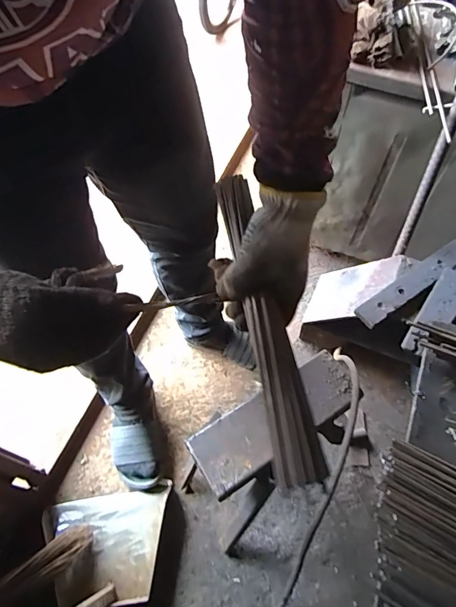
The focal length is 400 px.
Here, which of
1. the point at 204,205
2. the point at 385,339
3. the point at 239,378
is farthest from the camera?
the point at 239,378

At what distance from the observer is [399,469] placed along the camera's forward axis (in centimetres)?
46.9

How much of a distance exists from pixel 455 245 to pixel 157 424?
743mm

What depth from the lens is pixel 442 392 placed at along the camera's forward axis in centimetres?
53.0

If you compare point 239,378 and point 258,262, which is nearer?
point 258,262

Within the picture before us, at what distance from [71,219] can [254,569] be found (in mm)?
714

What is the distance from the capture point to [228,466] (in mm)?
595

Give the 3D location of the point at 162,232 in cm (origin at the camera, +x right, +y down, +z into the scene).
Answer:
(-10.6, -11.6, 65.6)

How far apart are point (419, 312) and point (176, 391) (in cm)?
55.7

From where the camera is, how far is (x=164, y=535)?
0.773 m

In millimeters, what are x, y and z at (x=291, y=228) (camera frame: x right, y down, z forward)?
(60, -72, 384)

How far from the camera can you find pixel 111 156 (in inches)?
21.90

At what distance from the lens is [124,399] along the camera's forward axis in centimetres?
79.9

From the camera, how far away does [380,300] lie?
770 mm

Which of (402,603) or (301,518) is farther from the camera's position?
(301,518)

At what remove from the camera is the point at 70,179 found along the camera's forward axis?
1.756 ft

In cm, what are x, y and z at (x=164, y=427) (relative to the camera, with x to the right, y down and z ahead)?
(-14.3, 28.0, 90.9)

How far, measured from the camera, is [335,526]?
0.810 meters

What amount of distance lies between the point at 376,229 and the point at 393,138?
0.725 ft

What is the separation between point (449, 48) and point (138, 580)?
3.810 ft

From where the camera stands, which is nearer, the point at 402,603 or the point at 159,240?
the point at 402,603

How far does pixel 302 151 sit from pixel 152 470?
71.1 cm

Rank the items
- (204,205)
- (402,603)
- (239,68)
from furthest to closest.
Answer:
(239,68) → (204,205) → (402,603)
